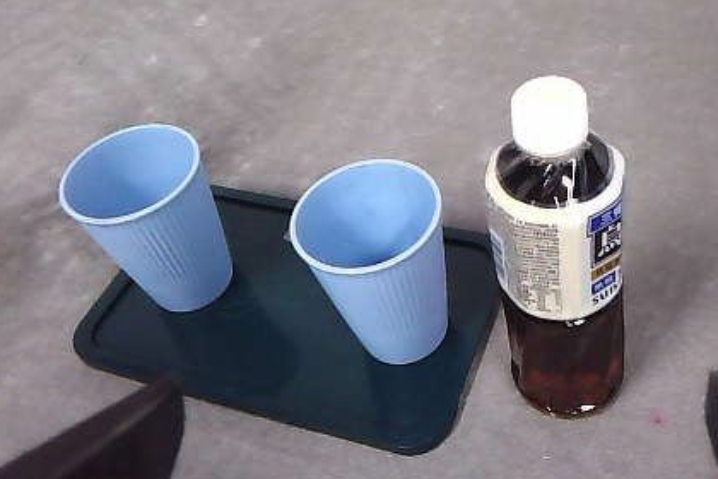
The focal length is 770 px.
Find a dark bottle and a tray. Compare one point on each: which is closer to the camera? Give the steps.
Dark bottle: at (564, 254), depth ≈ 32.8 cm
Tray: at (279, 370), depth ≈ 47.4 cm
Comparison: 32.8 < 47.4
Closer: dark bottle
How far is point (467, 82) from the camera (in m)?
0.642
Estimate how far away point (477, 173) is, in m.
0.570
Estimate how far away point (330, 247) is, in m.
0.443
